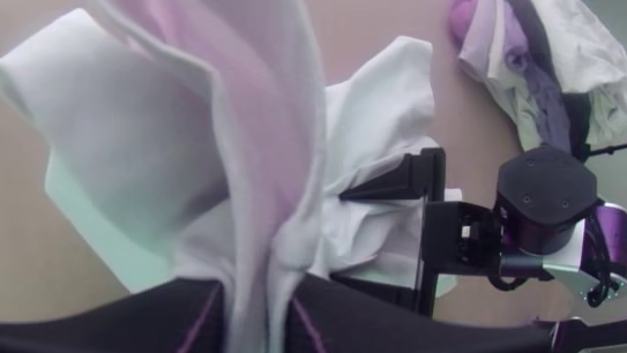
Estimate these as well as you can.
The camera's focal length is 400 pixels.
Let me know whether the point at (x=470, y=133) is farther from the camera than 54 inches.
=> No.
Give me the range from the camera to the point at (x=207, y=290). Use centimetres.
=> 8.0 centimetres, roughly.
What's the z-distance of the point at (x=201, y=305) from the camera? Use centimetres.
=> 6.9 centimetres from the camera.
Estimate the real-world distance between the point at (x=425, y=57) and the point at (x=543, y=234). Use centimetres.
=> Estimated: 24.0 centimetres.
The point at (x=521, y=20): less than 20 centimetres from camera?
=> No.
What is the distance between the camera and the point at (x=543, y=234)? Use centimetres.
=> I'd estimate 24.4 centimetres.
